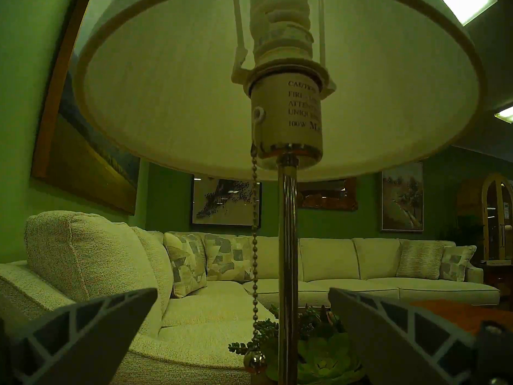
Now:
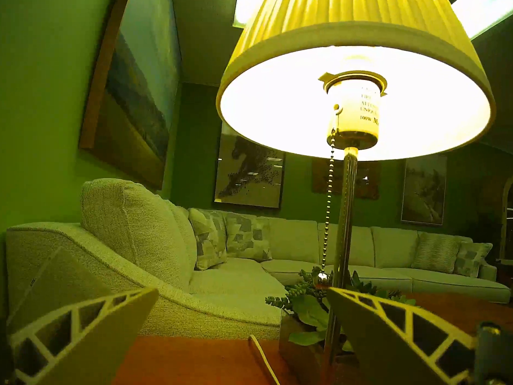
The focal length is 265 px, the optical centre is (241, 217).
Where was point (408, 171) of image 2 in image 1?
[385, 180]
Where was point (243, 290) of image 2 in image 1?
[223, 318]
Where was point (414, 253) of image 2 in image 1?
[398, 262]
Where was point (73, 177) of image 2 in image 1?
[25, 209]
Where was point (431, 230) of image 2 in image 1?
[413, 237]
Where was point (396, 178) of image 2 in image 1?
[373, 188]
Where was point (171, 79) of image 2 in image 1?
hidden
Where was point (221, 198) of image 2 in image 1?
[199, 219]
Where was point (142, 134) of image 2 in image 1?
[106, 158]
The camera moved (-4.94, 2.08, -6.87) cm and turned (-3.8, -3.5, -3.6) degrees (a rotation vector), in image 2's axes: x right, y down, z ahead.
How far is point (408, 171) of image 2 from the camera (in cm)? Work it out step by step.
In image 1: (385, 180)
Lens distortion: too large to triangulate
Estimated depth ≈ 320.1 cm
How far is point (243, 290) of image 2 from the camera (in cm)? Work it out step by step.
In image 1: (223, 318)
Lens distortion: small
With the camera's turn undone = (223, 318) rotated by (3.8, 3.5, 3.6) degrees = (234, 297)
Shift in x = 234 − 243 = -9 px, too small to triangulate
Estimated depth ≈ 138.1 cm
